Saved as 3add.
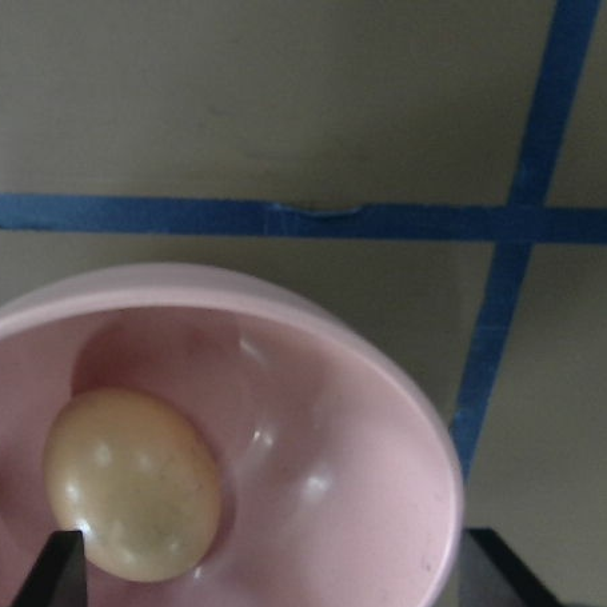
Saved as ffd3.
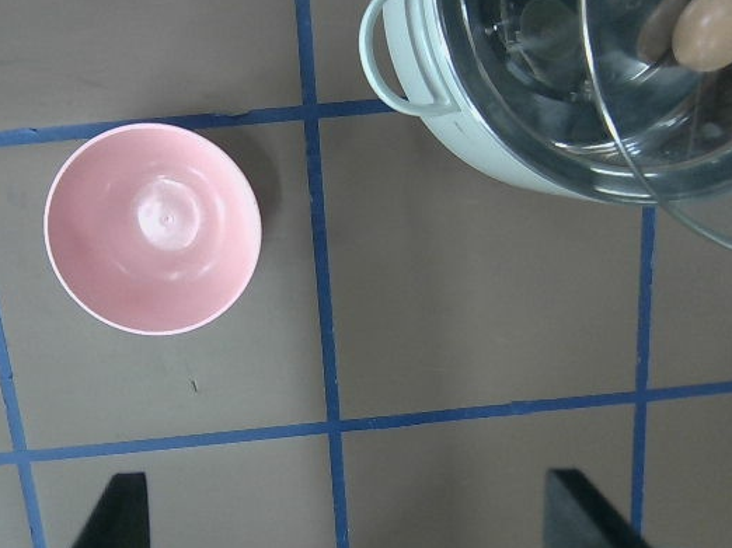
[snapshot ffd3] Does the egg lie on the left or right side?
right
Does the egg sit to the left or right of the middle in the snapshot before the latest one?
left
